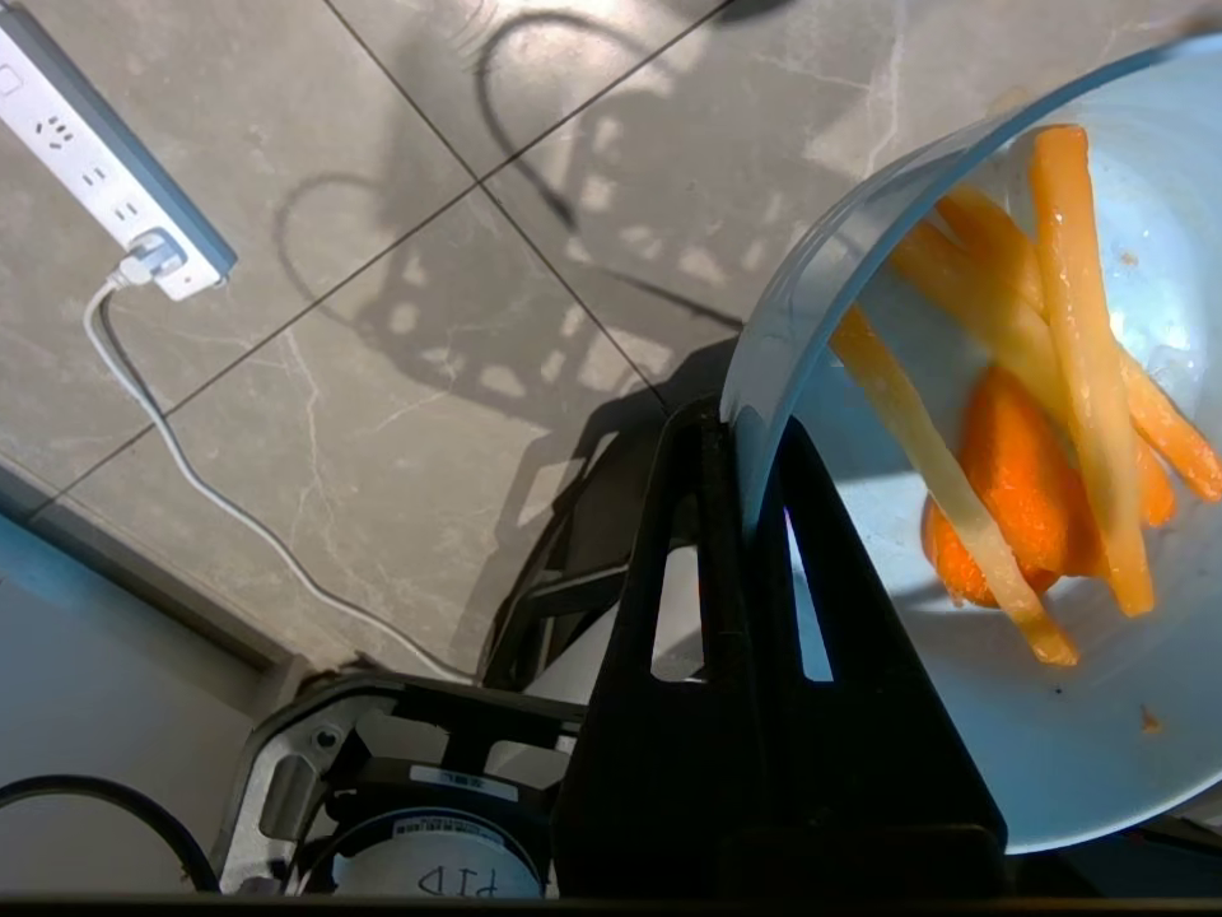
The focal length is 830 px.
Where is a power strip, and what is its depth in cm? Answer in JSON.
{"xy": [7, 59], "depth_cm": 56.0}
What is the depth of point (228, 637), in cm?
104.3
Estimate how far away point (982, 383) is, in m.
0.133
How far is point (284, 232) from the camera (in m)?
0.670
